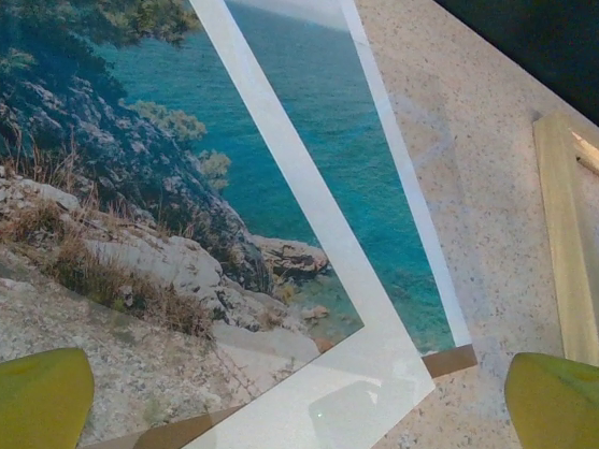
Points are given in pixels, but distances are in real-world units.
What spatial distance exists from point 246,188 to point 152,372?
0.10 m

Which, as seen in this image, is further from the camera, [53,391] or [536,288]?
[536,288]

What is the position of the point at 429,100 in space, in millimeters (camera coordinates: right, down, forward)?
(110, -105, 353)

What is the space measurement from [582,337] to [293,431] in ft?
0.80

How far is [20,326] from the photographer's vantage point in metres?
0.15

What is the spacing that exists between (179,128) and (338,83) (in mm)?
132

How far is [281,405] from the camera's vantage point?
0.618ft

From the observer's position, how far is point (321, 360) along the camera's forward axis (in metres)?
0.21

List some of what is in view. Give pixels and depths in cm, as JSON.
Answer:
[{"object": "white mat", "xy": [294, 161], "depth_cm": 25.0}]

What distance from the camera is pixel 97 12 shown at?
223 millimetres

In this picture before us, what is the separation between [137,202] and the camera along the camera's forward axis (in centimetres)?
19.2

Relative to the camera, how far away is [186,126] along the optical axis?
222 mm

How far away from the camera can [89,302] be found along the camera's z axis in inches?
6.55

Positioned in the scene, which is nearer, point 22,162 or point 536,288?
point 22,162

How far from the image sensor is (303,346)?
8.07 inches

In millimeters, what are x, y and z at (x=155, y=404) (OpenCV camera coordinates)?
(-57, 71, 164)

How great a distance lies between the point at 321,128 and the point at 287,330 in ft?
0.44

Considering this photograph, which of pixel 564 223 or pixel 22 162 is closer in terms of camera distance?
pixel 22 162
